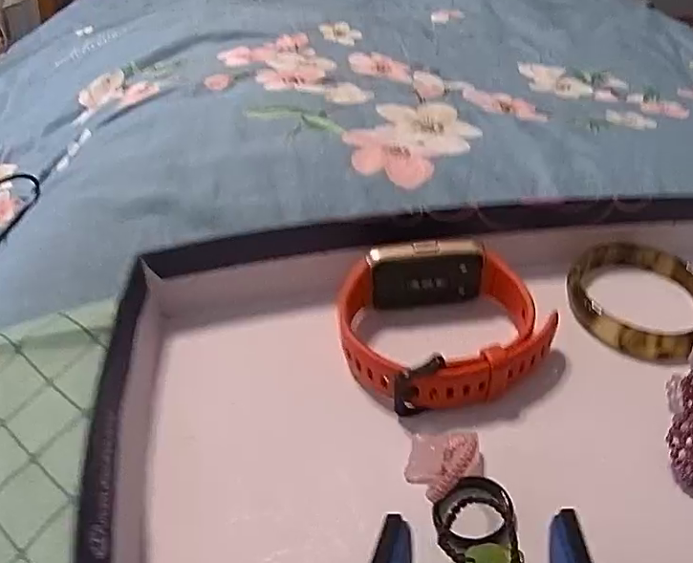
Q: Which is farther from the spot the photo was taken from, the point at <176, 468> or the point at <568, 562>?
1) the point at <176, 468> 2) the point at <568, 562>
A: 1)
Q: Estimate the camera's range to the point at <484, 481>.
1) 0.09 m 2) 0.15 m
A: 2)
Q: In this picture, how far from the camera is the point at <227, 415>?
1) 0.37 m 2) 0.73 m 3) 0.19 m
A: 3)
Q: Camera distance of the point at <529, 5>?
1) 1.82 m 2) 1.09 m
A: 2)
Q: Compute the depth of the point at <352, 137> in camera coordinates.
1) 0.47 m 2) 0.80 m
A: 1)
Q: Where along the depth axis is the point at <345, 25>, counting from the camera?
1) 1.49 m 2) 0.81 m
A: 2)
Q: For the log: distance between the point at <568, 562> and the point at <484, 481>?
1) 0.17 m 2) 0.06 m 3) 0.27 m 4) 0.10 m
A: 2)
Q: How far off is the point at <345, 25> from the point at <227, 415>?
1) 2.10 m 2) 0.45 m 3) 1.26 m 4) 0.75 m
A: 4)
